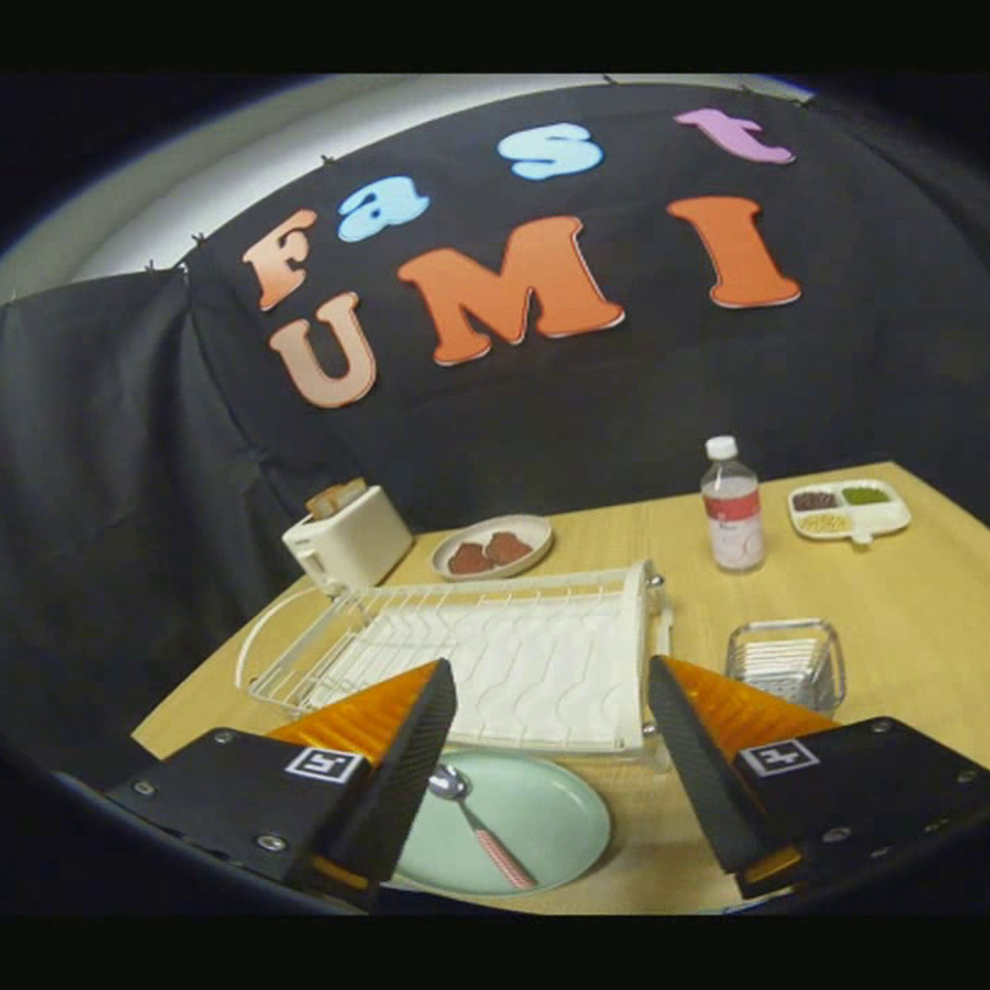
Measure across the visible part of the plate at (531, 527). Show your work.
True size ≈ 20.0 cm
Opposite edges: (431, 561), (553, 537)
Apparent size = sqrt((553 - 431)^2 + (561 - 537)^2) = 124 px
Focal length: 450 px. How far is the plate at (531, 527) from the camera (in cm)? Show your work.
Depth = focal length * true size / apparent size = 450 * 20.0 / 124 = 72.6 cm
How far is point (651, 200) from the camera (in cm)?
55.0
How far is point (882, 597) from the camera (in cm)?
34.5
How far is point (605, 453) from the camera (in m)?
0.79
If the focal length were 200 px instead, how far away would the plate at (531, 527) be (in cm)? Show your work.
Depth = focal length * true size / apparent size = 200 * 20.0 / 124 = 32.3 cm
